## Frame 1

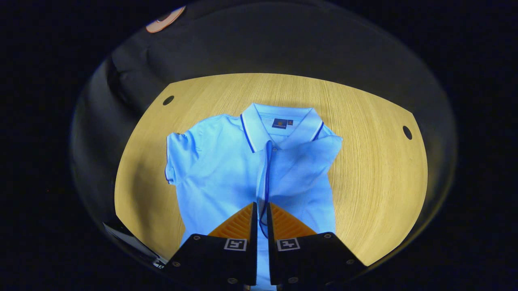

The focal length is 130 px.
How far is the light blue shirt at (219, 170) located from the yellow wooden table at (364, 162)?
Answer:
Around 0.296 m
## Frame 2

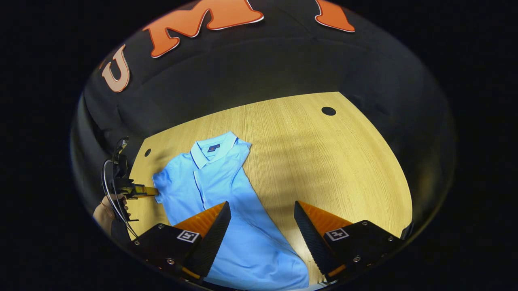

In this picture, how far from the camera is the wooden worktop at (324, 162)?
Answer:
Around 0.291 m
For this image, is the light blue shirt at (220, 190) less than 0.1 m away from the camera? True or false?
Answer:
False
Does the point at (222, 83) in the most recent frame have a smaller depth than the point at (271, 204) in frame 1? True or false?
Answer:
False
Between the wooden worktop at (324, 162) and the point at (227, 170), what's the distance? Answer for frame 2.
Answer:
Around 0.245 m
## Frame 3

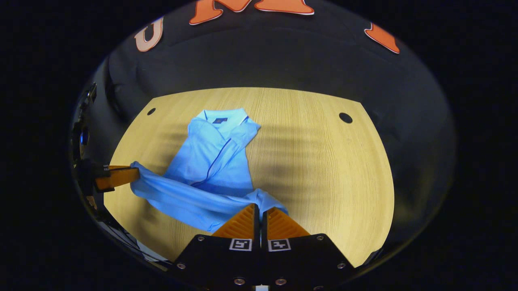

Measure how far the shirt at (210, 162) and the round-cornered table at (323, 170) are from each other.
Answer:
Around 0.256 m
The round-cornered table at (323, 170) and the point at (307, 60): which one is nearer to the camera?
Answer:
The round-cornered table at (323, 170)
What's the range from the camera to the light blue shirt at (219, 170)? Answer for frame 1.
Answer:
Around 0.232 m
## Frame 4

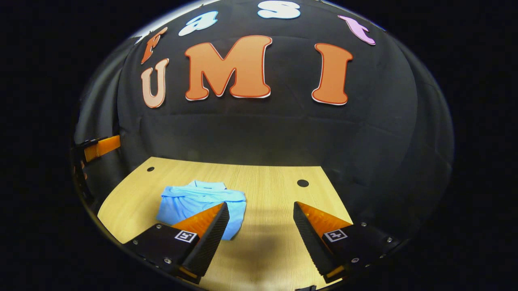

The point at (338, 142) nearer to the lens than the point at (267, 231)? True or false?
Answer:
False
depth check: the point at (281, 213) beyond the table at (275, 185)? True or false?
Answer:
False
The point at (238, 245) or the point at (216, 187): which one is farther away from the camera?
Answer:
The point at (216, 187)
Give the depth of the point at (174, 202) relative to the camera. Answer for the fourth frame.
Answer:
Around 0.370 m
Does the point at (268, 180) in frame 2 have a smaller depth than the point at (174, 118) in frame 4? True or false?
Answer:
True
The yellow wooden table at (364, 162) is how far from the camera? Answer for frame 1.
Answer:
Around 0.204 m
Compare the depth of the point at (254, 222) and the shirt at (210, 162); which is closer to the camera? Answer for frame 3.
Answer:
The point at (254, 222)
